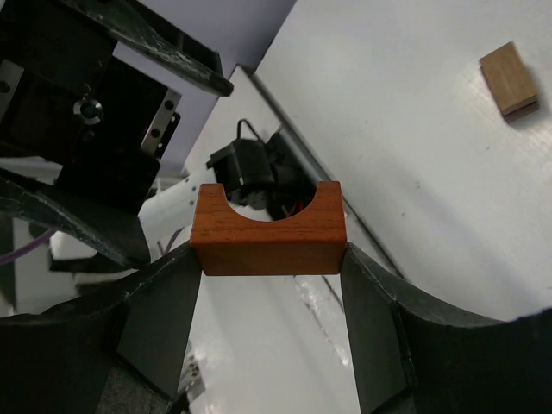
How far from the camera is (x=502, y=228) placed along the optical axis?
0.346 metres

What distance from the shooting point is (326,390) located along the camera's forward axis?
49.3 cm

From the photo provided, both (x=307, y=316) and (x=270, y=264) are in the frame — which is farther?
(x=307, y=316)

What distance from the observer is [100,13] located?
0.517 ft

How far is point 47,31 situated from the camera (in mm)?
174

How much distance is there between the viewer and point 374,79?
46.2cm

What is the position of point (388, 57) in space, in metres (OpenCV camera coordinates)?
(0.140, -0.196, 0.448)

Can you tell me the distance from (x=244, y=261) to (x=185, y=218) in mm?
372

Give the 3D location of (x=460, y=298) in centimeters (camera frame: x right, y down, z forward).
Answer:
(19.5, 10.4, 37.2)

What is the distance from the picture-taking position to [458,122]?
0.381 metres

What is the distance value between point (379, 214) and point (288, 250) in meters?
0.344

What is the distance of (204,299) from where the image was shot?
2.418 feet

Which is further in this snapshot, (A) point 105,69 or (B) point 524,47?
(B) point 524,47

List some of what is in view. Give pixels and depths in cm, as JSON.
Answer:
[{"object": "tan wood block", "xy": [508, 79], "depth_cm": 31.0}, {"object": "reddish-brown wood block", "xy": [268, 235], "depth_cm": 12.5}]

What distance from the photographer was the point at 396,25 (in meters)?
0.442

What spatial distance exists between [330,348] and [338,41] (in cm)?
45.8

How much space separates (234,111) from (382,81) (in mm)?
332

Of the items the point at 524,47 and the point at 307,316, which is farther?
the point at 307,316
